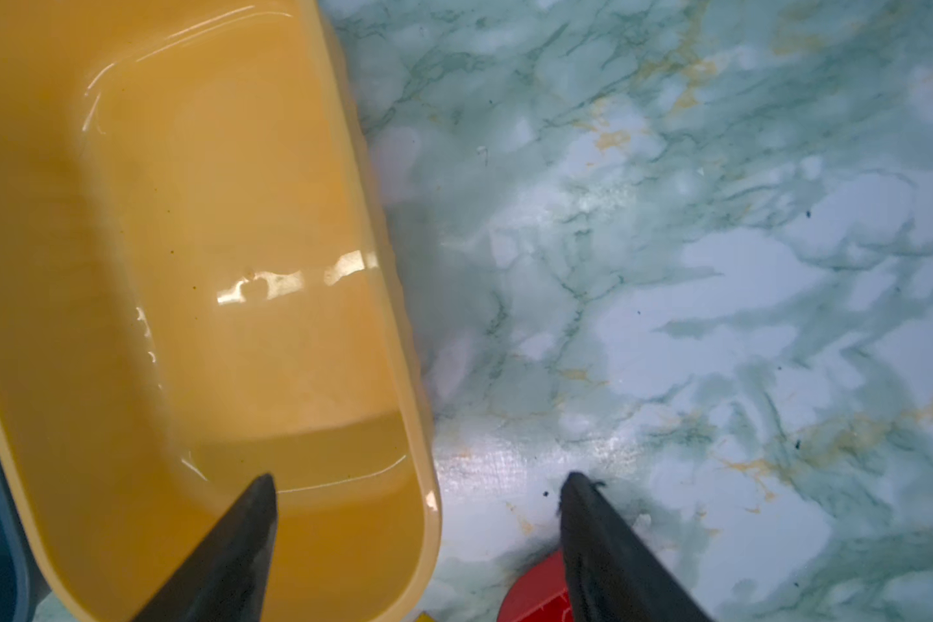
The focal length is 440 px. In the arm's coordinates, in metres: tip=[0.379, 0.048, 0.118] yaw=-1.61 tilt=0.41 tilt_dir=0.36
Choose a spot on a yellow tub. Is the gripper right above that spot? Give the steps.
Yellow tub: at (132, 145)
Going straight down, the gripper lands at: (446, 346)
Offset right in the picture ≈ -0.153 m
Offset up in the picture ≈ 0.087 m
Picture right, in the arm's axes = (cos(yaw), sin(yaw)) = (cos(-1.61), sin(-1.61)) = (-0.039, -0.999)
Picture up, in the arm's axes = (-sin(yaw), cos(yaw)) = (0.999, -0.039)
Move = offset right × picture right + offset up × picture up = -0.153 × (-0.039, -0.999) + 0.087 × (0.999, -0.039) = (0.093, 0.149) m
New position = tip + move = (0.379, 0.048) + (0.093, 0.149) = (0.472, 0.197) m
Length of the move = √(0.093² + 0.149²) = 0.176 m
Lined up (within 0.02 m)? 0.176 ≥ 0.02, so no
